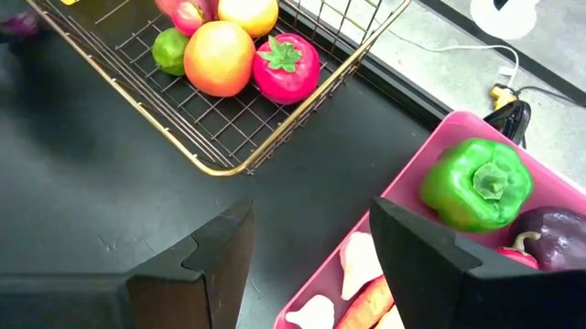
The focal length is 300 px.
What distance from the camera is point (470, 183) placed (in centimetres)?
23.9

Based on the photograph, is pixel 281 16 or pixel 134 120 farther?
pixel 281 16

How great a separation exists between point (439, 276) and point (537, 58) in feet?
5.894

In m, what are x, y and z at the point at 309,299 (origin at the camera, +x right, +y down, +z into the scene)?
(0.016, 0.125, 0.274)

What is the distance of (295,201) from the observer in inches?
12.17

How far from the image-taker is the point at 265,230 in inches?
11.81

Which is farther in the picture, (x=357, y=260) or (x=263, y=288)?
(x=263, y=288)

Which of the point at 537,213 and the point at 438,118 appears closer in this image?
the point at 537,213

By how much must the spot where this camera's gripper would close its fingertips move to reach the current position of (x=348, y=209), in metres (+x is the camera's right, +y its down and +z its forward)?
(0.048, 0.029, 0.198)

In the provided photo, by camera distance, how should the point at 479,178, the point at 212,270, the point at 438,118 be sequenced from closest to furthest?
the point at 212,270 → the point at 479,178 → the point at 438,118

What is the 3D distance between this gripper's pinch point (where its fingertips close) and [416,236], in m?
0.040

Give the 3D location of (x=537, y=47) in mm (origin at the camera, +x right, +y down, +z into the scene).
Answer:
(1164, -553, 1396)

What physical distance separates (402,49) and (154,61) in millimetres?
1301

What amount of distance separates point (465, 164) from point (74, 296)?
0.267 m

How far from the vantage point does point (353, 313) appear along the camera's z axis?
0.259 meters

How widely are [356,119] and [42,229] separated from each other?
34.7 cm

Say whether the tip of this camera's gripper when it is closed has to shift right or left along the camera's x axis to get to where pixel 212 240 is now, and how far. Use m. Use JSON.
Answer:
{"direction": "left", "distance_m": 0.029}

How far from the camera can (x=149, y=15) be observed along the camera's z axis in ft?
1.229

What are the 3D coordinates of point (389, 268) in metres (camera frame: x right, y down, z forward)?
(0.030, 0.032, 0.090)

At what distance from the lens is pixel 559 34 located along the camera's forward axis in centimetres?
142.1

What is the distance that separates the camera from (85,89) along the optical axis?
34.3cm

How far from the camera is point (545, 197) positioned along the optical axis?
25.8 centimetres

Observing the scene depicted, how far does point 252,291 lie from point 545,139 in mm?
1499

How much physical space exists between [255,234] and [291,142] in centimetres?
10.5

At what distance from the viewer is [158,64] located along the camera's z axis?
1.056ft

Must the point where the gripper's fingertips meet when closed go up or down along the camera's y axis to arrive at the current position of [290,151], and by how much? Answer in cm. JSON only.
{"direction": "up", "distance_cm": 3.2}

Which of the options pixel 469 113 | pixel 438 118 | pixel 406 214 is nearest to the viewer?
pixel 406 214
